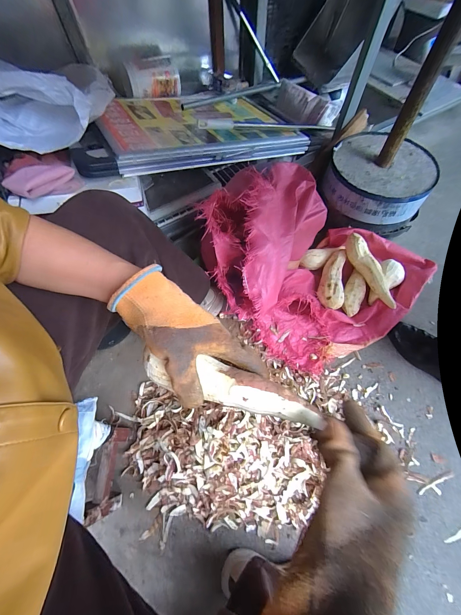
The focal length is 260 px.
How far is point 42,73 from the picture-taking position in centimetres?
51.4

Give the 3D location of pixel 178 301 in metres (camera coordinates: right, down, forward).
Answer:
(-0.057, -0.007, 0.283)

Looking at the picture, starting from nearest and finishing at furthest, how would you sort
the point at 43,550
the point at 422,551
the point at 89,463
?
the point at 43,550 < the point at 89,463 < the point at 422,551

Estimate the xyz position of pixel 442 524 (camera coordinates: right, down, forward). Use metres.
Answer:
(0.485, 0.496, 0.591)

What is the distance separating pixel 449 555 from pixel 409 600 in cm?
12.8

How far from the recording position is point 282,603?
7.24 inches

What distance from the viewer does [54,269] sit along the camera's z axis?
0.299 meters

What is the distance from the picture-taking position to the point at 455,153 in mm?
1220

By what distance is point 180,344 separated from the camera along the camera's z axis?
0.268 meters

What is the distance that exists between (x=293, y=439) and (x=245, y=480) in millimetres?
148

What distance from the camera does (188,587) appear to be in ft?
1.808

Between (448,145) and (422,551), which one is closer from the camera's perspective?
(422,551)

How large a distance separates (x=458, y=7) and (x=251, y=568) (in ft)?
3.867

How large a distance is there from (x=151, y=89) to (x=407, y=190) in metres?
0.943

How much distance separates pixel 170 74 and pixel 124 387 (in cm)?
107.9

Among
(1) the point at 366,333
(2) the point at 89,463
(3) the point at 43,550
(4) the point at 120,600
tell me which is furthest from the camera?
(1) the point at 366,333

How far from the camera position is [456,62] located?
4.335ft

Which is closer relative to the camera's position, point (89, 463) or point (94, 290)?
point (94, 290)

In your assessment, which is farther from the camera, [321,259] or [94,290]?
[321,259]

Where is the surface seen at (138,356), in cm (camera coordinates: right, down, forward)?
(-28.4, 15.0, 79.8)

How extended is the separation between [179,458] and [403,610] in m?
0.554

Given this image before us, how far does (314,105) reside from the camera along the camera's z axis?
0.944 meters

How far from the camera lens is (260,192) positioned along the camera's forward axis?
0.544 metres
